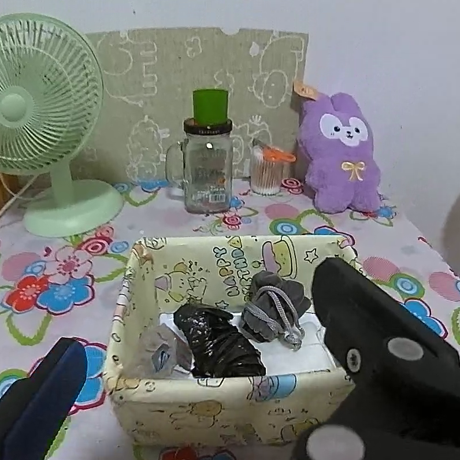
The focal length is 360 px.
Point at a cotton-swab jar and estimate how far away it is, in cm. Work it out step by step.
Pixel: (269, 171)
Edge pixels: (251, 164), (286, 177)
Span in pixels = sqrt((286 - 251)^2 + (177 - 164)^2) = 37 px
Physical span ≈ 6.5 cm
Distance = focal length * physical span / span in pixels = 360 * 6.5 / 37 = 63.2 cm
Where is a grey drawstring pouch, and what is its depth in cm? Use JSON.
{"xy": [274, 308], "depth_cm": 30.0}
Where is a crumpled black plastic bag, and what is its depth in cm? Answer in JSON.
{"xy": [219, 343], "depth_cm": 28.8}
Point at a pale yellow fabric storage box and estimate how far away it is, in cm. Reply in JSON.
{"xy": [225, 407], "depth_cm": 20.0}
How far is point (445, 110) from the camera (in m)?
0.65
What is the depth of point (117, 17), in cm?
49.7
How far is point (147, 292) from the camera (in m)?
0.31
